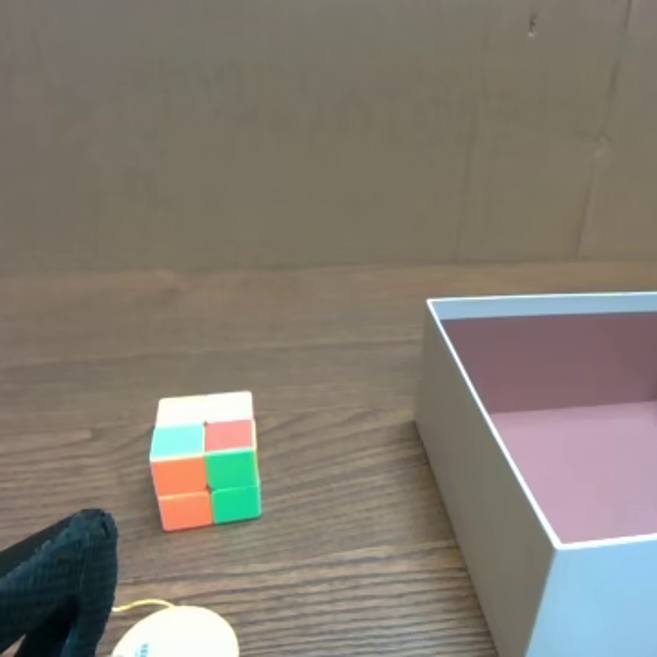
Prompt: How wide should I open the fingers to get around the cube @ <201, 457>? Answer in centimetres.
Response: Approximately 4.9 cm.

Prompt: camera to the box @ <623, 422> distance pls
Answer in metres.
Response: Approximately 0.416 m.

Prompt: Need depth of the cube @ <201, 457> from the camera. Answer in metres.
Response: Approximately 0.284 m.

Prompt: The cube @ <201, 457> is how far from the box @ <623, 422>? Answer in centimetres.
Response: Approximately 28.2 cm.

